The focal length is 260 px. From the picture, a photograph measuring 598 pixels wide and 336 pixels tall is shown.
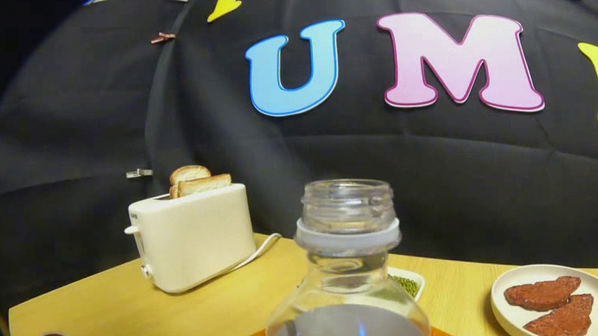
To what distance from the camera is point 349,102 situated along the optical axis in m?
0.564

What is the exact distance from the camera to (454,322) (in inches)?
7.23

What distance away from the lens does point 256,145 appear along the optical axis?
71.2 centimetres

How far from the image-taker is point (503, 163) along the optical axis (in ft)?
1.263

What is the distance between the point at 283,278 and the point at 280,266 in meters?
0.055

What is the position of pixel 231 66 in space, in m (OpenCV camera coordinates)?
(-0.236, -0.392, 0.783)

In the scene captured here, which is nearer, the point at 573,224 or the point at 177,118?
the point at 573,224

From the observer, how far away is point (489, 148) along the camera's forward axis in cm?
40.2

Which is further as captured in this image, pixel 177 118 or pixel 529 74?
pixel 177 118

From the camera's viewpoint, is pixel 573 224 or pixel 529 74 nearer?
pixel 573 224

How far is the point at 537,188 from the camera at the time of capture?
1.122ft

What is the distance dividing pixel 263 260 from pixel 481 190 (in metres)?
0.458

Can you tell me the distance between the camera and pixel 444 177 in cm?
45.1

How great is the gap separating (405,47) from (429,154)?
291mm

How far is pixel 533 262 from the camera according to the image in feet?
1.087

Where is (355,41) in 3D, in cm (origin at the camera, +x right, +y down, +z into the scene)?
(11.3, -36.3, 55.5)
